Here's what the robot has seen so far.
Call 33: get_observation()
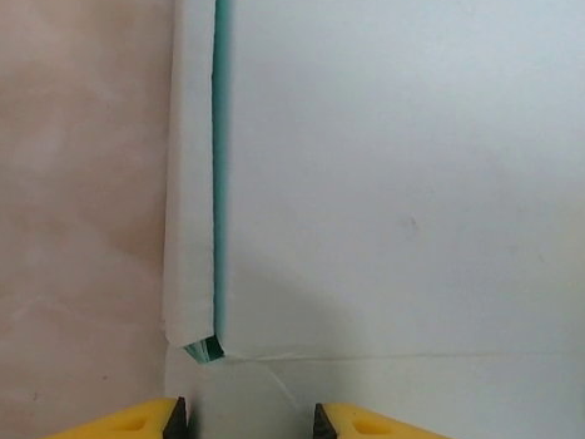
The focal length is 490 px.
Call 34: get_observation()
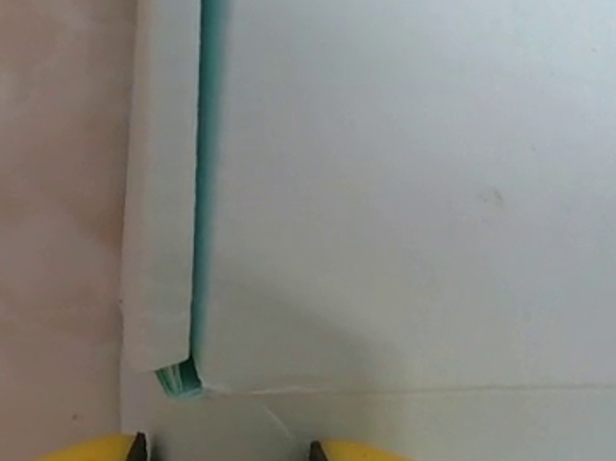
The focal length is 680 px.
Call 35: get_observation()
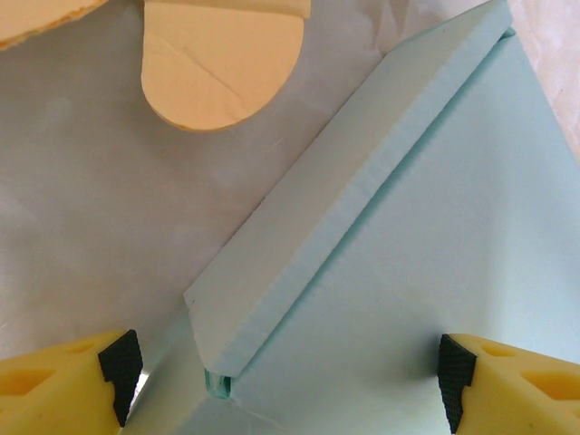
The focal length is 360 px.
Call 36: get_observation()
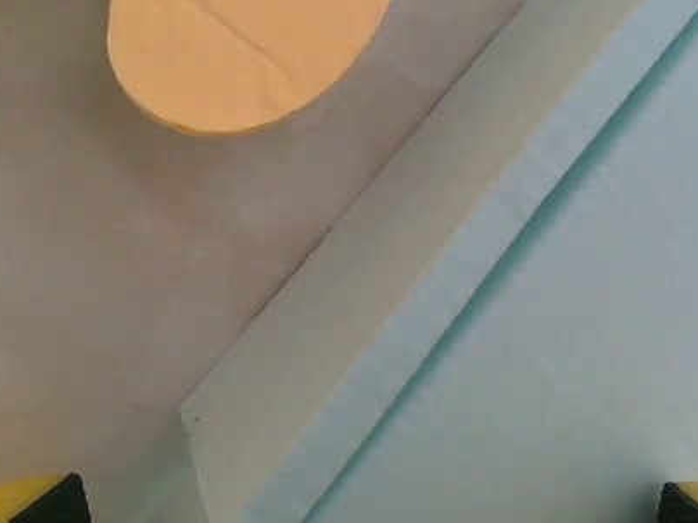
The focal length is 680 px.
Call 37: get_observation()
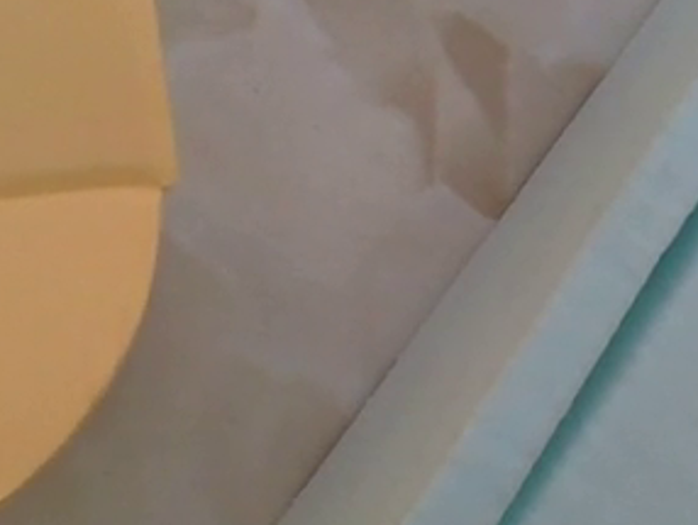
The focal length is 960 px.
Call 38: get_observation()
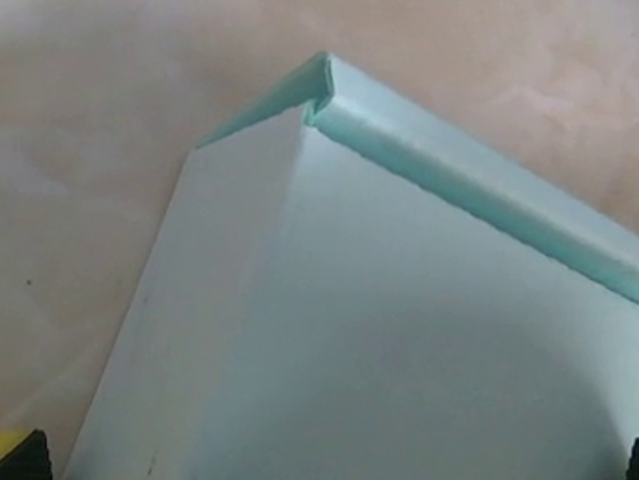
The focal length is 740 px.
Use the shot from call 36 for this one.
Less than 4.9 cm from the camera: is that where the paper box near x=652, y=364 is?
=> no
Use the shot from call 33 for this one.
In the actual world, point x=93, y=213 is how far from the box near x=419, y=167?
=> 8 cm
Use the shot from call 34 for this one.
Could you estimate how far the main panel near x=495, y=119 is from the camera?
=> 10 cm
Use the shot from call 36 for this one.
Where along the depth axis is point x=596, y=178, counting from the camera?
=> 8 cm
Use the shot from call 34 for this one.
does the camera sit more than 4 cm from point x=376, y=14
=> yes
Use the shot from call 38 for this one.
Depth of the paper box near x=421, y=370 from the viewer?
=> 8 cm
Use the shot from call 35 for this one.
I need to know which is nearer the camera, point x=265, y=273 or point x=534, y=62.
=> point x=265, y=273
